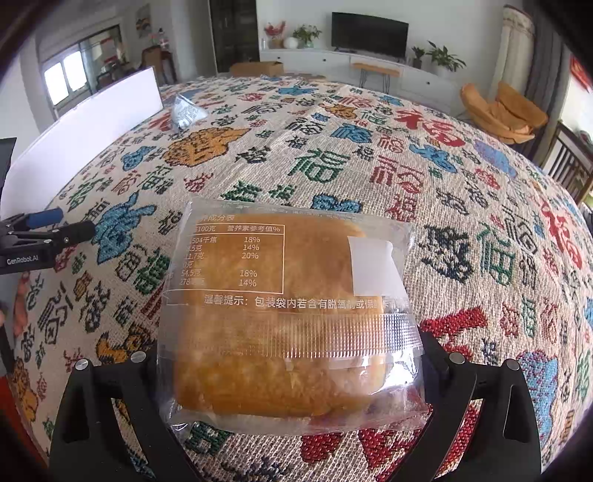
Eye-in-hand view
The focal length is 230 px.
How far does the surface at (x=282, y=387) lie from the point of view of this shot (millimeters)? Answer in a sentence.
In camera coordinates, the surface at (x=282, y=387) has a depth of 62 mm.
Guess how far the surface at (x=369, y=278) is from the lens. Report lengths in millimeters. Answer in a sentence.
The z-distance from the camera to the surface at (x=369, y=278) is 85 mm.
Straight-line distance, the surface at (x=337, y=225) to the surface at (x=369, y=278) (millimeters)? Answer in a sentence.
The straight-line distance between the surface at (x=337, y=225) and the surface at (x=369, y=278) is 27 mm.
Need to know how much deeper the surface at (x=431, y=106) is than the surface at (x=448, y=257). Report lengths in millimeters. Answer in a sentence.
The additional distance from the camera to the surface at (x=431, y=106), beyond the surface at (x=448, y=257), is 1651 mm.
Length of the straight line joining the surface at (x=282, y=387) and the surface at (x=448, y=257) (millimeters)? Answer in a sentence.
Measured point to point, the surface at (x=282, y=387) and the surface at (x=448, y=257) are 135 mm apart.
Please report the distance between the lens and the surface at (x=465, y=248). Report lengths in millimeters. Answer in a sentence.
The depth of the surface at (x=465, y=248) is 134 mm.
